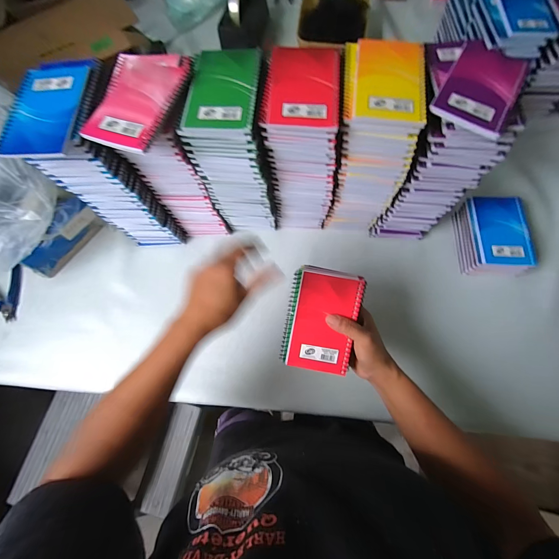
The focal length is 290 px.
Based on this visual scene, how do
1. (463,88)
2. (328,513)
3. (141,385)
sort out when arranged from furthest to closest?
(463,88)
(141,385)
(328,513)

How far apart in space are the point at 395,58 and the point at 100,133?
1.192 feet

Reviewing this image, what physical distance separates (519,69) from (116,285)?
0.693 meters

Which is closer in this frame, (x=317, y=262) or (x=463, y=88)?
(x=463, y=88)

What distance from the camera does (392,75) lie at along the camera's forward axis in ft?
1.156

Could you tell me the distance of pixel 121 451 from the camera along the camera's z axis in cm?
30.5

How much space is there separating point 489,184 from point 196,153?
0.581 meters

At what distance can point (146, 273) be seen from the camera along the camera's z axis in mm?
575

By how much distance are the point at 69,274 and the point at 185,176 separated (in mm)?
338

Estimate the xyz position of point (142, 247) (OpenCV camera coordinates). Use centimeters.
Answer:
(-27.1, -6.3, 57.6)

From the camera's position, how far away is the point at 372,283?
55.9 cm

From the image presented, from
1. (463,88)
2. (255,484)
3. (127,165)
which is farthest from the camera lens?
(127,165)

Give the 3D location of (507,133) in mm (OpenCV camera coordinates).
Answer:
(276, -177, 357)

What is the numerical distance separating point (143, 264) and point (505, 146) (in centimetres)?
60.1

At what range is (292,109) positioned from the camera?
340 millimetres

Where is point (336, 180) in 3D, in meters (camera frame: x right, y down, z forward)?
(0.084, -0.146, 0.432)

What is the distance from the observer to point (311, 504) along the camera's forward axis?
0.743 feet

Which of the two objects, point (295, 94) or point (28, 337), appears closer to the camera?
point (295, 94)

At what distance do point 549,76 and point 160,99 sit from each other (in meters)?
0.722

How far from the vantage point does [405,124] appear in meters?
0.340

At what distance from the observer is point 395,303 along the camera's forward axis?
21.72 inches

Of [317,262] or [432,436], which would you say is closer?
[432,436]

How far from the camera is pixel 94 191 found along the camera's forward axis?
440 millimetres
